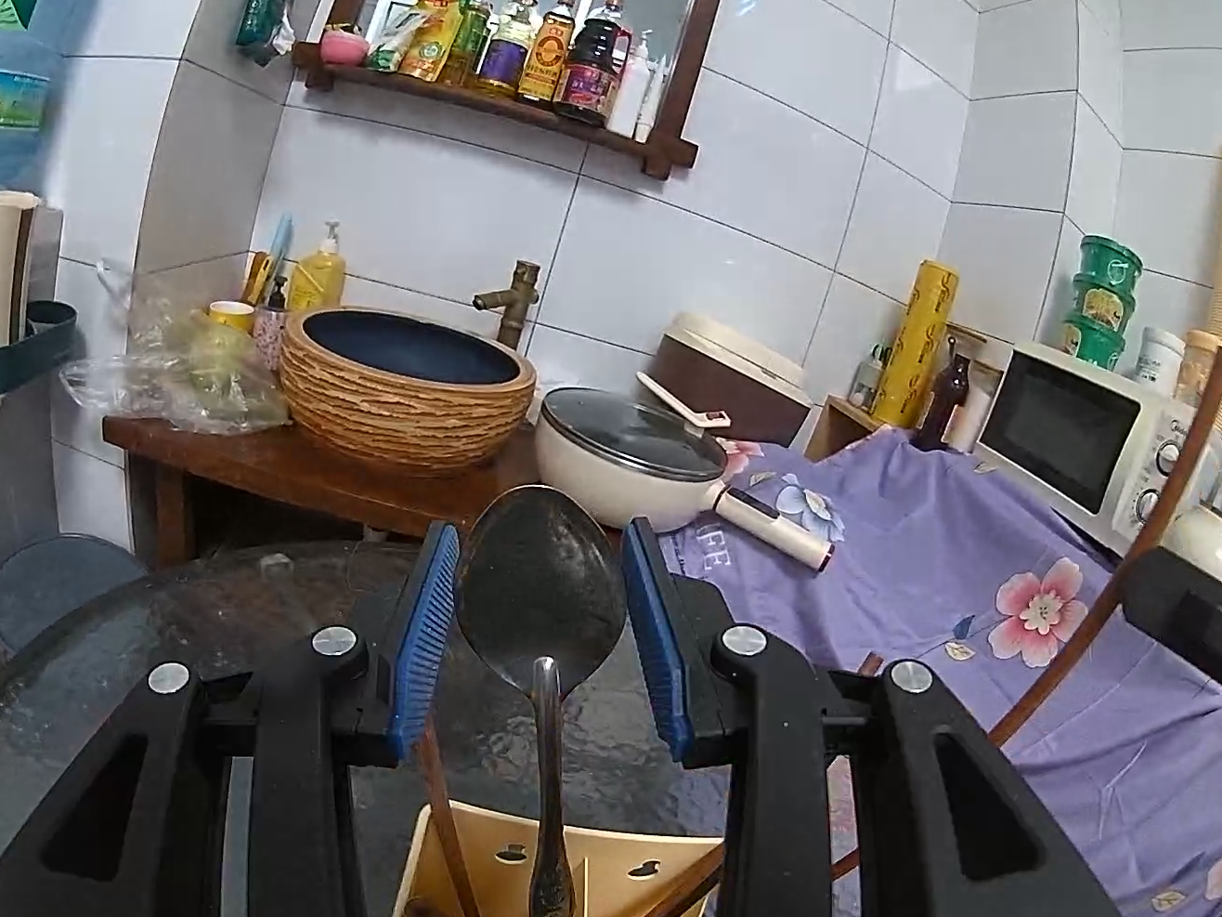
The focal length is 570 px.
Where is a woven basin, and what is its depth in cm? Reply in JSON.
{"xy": [428, 397], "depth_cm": 67.6}
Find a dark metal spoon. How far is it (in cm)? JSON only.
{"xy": [541, 598], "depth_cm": 10.7}
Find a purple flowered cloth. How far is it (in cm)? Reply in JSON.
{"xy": [954, 569], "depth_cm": 68.8}
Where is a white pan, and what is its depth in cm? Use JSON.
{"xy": [629, 460], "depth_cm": 70.5}
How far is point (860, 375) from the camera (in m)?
1.165
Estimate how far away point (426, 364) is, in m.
0.964
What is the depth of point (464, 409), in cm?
70.5
